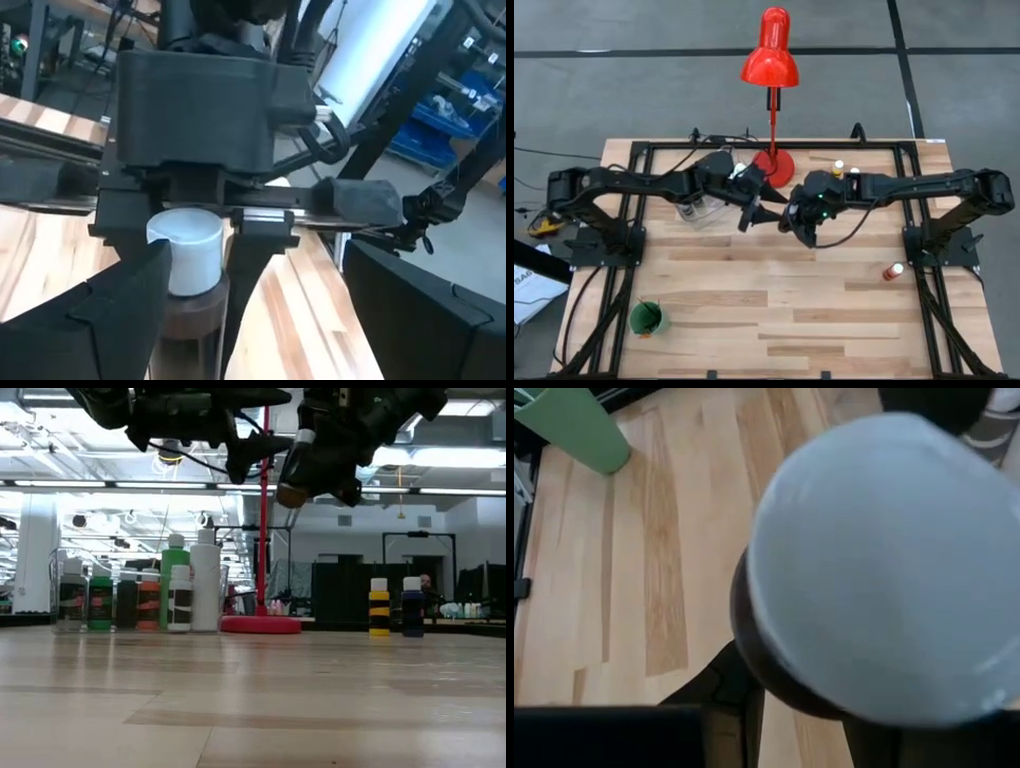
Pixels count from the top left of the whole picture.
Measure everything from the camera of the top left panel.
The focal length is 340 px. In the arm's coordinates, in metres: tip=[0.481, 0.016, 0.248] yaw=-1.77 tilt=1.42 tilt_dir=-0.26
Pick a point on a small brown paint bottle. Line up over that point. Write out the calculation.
Small brown paint bottle: at (189, 277)
Where the gripper would land: (226, 320)
Error right in the image ≈ -0.020 m
Error up in the image ≈ -0.002 m
Image right, in the arm's axes = (cos(yaw), sin(yaw)) = (cos(-1.77), sin(-1.77)) = (-0.198, -0.980)
Image up, in the arm's axes = (-sin(yaw), cos(yaw)) = (0.980, -0.198)
Move = error right * image right + error up * image up = -0.020 * (-0.198, -0.980) + (-0.002) * (0.980, -0.198) = (0.002, 0.020) m
Goal = tip + move = (0.481, 0.016) + (0.002, 0.020) = (0.483, 0.036) m
Distance to move = sqrt(0.002^2 + 0.020^2) = 0.02010 m
Lined up to begin with (within 0.02 m)? 0.02010 >= 0.02, so no
